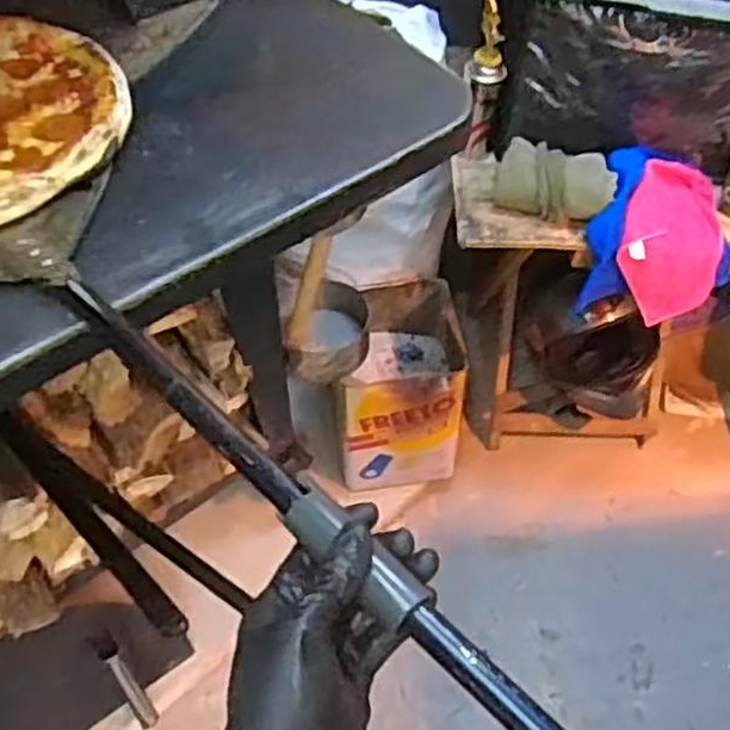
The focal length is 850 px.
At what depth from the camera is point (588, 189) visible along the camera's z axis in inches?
50.64

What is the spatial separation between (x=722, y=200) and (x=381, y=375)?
71.2 cm

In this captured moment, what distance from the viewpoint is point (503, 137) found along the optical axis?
4.491ft

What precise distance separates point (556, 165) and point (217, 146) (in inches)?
29.22

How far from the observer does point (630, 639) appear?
158.4 centimetres

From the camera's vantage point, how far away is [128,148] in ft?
2.24

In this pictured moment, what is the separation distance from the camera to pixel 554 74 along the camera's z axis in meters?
1.28

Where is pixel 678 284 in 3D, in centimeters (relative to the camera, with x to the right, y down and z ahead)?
(50.9, -13.2, 132.1)

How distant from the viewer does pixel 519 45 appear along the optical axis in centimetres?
127.2

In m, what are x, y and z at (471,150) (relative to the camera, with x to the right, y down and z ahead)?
(0.185, -0.359, 1.395)

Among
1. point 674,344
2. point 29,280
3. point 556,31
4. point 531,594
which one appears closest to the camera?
point 29,280

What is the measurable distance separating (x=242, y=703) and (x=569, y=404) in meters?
1.51

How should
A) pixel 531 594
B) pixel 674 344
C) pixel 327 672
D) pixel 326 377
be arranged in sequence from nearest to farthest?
pixel 327 672, pixel 326 377, pixel 531 594, pixel 674 344

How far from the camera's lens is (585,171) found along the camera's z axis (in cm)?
128.3

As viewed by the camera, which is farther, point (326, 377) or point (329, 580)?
point (326, 377)

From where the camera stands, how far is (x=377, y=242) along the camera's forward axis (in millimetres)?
1582

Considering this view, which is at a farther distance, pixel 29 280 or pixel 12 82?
pixel 12 82

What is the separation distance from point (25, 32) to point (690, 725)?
4.868ft

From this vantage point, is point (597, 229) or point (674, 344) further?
point (674, 344)

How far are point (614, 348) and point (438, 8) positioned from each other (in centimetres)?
73.9

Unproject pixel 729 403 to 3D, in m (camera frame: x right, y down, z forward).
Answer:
(0.849, 0.086, 1.892)

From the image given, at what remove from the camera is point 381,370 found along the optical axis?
1687 millimetres

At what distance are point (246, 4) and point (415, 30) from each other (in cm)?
69.9
